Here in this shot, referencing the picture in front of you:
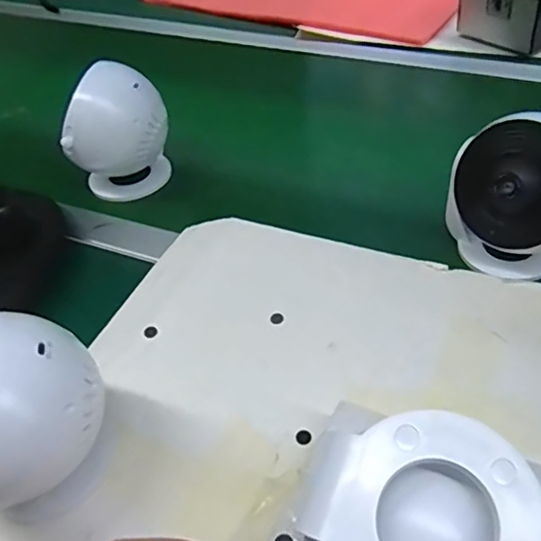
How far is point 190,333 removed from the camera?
0.451m

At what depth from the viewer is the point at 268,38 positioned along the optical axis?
85.3cm

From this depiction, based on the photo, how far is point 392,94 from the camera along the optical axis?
4.021ft

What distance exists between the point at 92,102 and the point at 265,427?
344 mm

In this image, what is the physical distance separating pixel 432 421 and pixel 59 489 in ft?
0.853

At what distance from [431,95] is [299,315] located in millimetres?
929

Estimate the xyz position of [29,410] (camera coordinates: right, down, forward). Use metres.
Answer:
(-0.126, 0.074, 0.303)

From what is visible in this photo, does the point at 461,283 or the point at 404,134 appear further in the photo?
the point at 404,134

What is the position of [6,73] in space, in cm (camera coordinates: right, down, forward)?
(-80.1, -60.0, 178.5)

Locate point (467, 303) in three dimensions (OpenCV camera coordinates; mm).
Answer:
(158, 27, 430)

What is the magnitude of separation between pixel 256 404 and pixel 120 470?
0.324ft

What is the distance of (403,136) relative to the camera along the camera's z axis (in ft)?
4.109

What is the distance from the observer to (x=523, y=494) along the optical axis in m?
0.206

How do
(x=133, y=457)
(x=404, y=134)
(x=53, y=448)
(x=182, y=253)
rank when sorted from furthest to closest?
(x=404, y=134) → (x=182, y=253) → (x=133, y=457) → (x=53, y=448)

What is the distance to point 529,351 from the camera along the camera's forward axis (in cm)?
39.0

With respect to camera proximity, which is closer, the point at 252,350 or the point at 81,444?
the point at 81,444

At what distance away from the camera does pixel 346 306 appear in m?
0.445

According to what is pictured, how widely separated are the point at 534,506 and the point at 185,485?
0.226 metres

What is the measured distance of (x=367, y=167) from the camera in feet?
4.266

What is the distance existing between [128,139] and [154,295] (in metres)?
0.164

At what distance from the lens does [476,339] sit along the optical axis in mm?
406

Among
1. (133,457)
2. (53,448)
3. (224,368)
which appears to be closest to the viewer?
(53,448)

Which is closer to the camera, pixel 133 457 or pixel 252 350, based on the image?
pixel 133 457
